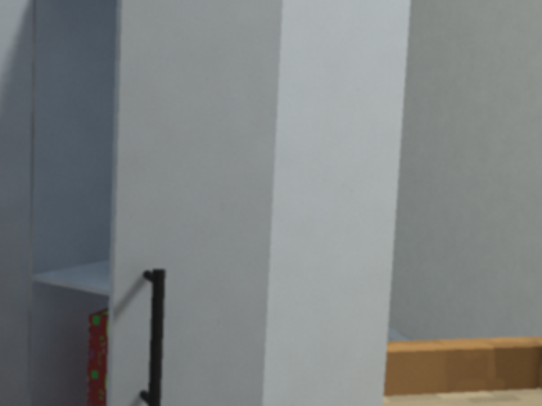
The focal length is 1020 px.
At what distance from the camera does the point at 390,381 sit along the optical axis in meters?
2.153

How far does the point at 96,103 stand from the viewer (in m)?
1.141

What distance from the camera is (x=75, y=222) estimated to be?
3.714 feet

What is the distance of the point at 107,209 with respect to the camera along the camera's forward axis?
1.177m

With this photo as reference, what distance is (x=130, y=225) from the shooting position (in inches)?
33.63

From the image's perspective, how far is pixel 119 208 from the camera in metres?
0.848

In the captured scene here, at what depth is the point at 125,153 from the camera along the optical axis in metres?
0.844

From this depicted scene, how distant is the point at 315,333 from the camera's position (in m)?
1.023
